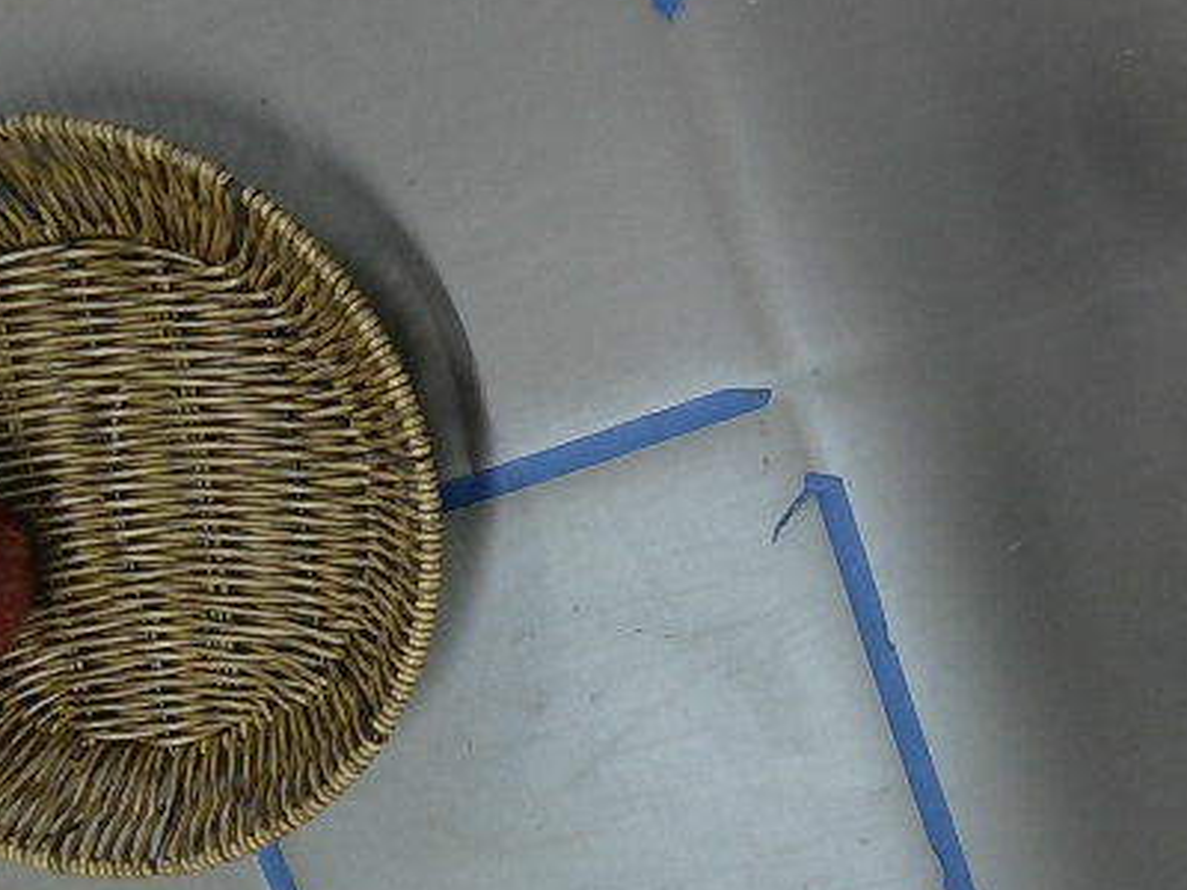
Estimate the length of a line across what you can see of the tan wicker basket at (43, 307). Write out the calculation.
Real span ≈ 24.9 cm
Edge pixels: (102, 126), (102, 873)
Span in the image = 873 - 126 = 747 px
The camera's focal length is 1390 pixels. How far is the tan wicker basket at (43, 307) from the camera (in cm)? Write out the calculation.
Distance = focal length * real span / span in the image = 1390 * 24.9 / 747 = 46.3 cm
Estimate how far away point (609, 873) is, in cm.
49.7
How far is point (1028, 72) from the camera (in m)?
0.422
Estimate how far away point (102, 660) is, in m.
0.488
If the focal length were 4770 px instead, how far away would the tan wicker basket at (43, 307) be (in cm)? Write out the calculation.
Distance = focal length * real span / span in the image = 4770 * 24.9 / 747 = 159.0 cm
